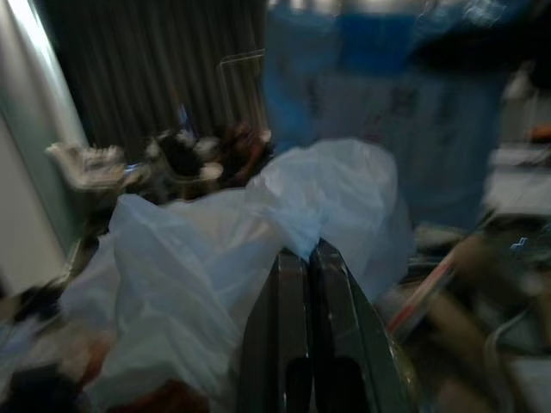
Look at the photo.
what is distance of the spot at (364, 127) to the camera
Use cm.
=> The depth is 28.3 centimeters.
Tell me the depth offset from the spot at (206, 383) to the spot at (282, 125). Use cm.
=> It's 24.2 centimeters deeper.
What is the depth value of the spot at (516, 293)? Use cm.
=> It's about 33.4 centimeters away.
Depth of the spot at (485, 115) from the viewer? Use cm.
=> Its depth is about 25.0 centimeters.
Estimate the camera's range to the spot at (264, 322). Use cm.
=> Its depth is about 7.1 centimeters.
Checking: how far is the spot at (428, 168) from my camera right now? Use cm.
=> Somewhere near 26.8 centimeters.
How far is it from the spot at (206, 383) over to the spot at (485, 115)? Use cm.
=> About 26.4 centimeters, straight-line.
